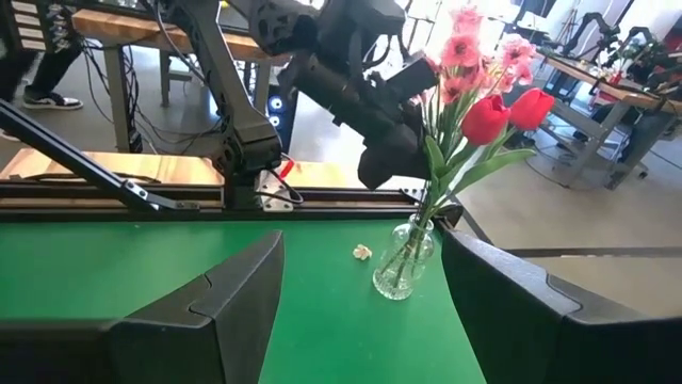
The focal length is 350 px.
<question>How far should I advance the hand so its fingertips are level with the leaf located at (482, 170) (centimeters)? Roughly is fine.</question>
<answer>roughly 22 cm</answer>
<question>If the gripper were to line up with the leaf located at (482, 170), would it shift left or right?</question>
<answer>right</answer>
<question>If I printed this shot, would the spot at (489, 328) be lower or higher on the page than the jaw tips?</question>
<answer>lower</answer>
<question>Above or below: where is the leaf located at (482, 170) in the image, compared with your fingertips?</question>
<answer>above</answer>
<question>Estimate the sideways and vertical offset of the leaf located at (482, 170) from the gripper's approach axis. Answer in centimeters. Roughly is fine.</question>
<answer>13 cm right / 4 cm down</answer>
